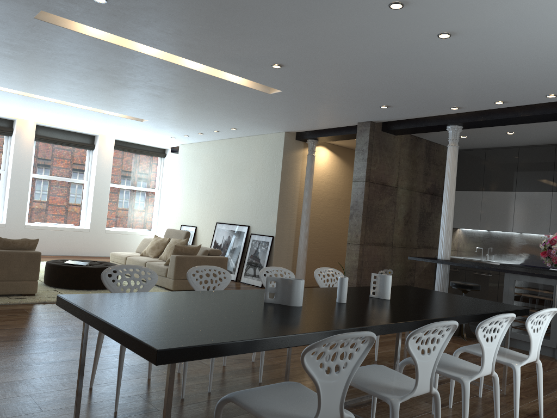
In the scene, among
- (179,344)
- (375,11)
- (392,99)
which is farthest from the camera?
(392,99)

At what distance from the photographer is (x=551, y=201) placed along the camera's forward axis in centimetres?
807

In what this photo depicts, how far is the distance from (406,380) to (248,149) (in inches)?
307

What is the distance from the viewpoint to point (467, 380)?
2.82 metres

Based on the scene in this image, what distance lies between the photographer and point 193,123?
9233 millimetres

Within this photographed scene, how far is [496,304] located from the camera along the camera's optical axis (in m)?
4.04

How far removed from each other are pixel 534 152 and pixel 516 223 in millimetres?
1277

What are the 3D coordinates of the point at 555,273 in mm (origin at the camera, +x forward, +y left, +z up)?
(6009, -3446, -803)

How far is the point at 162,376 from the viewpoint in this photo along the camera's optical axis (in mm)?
3669

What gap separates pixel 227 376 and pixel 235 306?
124cm

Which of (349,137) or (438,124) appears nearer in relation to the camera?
(438,124)

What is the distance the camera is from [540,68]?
476cm

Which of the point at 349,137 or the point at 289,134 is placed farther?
the point at 289,134

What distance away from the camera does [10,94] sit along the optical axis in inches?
324

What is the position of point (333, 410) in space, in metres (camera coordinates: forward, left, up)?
(2.01, -0.23, -0.84)

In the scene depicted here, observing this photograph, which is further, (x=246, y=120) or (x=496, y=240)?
(x=496, y=240)

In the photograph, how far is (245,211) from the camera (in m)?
9.94

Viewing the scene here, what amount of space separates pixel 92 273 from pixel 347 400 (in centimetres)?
479

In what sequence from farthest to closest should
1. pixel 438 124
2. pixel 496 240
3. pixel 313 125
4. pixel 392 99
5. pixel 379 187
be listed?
1. pixel 496 240
2. pixel 313 125
3. pixel 379 187
4. pixel 438 124
5. pixel 392 99

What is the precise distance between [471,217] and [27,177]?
9.50m

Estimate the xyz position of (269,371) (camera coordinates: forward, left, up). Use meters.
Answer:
(4.03, 0.08, -1.36)

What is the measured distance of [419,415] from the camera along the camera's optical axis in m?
3.36

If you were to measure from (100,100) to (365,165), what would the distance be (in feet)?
14.8
